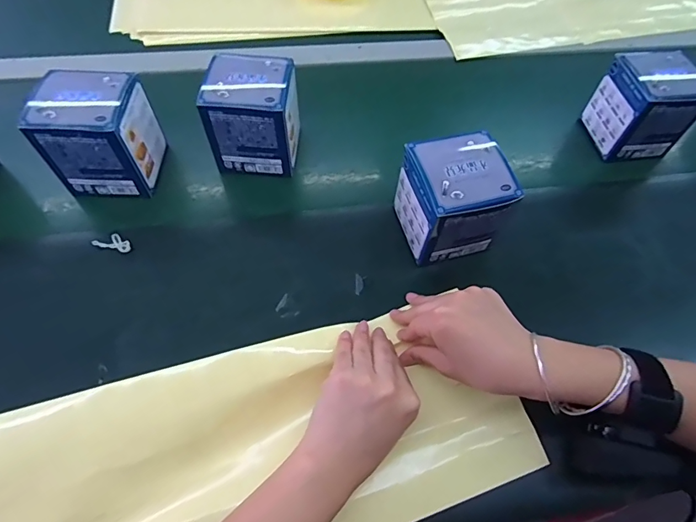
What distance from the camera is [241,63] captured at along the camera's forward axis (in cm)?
44.0

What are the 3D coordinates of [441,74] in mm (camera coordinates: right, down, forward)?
(139, -276, 639)

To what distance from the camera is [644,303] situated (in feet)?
1.392

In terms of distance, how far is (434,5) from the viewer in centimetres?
65.7

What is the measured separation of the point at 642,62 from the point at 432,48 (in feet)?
0.863

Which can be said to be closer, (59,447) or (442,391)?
(59,447)

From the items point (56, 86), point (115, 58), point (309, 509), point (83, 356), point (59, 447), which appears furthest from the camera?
point (115, 58)

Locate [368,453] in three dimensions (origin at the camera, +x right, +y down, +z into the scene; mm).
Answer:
(14, 130, 295)

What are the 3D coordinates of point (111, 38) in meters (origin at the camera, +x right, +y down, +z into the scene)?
(-0.325, -0.306, 0.616)

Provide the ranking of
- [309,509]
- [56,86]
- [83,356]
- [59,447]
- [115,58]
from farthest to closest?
[115,58]
[56,86]
[83,356]
[59,447]
[309,509]

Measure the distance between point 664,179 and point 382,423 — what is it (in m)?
0.472

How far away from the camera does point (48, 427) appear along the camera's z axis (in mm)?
311

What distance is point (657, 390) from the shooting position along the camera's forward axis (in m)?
0.297

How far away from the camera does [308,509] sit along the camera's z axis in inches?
10.87

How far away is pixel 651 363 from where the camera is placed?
30.9cm

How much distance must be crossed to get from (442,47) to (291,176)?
12.41 inches

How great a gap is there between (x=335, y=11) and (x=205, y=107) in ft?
1.244

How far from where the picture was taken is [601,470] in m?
0.324

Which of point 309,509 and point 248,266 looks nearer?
point 309,509

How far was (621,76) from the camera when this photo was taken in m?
0.468

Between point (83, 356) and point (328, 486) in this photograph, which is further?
point (83, 356)

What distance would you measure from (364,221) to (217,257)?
0.501 ft

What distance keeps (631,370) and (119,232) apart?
0.459 meters
